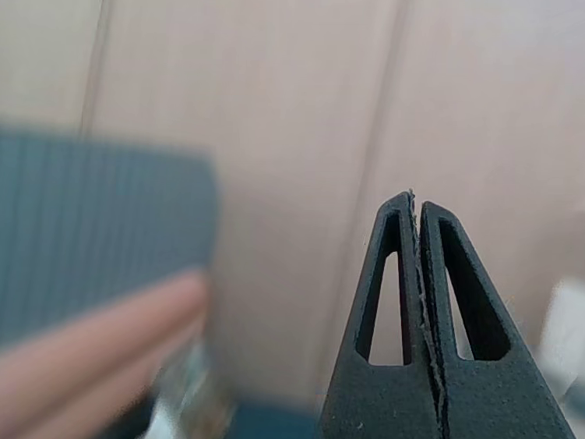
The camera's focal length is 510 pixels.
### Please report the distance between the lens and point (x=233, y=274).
155 centimeters

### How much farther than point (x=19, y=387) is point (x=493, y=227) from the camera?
68 centimeters

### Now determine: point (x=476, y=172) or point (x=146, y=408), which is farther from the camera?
Point (x=476, y=172)

